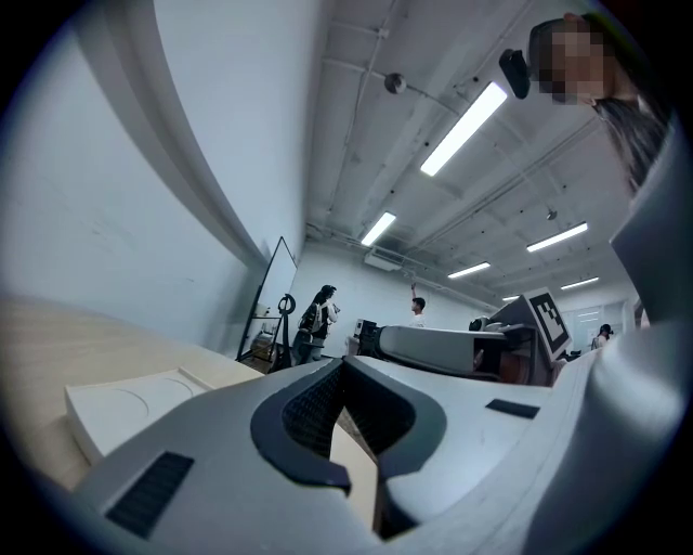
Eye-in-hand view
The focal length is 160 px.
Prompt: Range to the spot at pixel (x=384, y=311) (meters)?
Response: 4.49

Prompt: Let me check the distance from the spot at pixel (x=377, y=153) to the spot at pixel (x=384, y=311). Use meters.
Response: 3.81

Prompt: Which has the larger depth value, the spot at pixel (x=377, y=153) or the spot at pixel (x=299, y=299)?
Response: spot at pixel (x=299, y=299)

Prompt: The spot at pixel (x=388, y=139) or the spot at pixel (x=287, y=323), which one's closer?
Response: spot at pixel (x=287, y=323)

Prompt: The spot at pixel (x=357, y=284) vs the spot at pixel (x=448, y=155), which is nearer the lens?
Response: spot at pixel (x=448, y=155)

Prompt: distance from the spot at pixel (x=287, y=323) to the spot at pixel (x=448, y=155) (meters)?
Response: 2.29

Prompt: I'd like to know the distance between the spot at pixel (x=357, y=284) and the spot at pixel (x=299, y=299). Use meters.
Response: 1.63

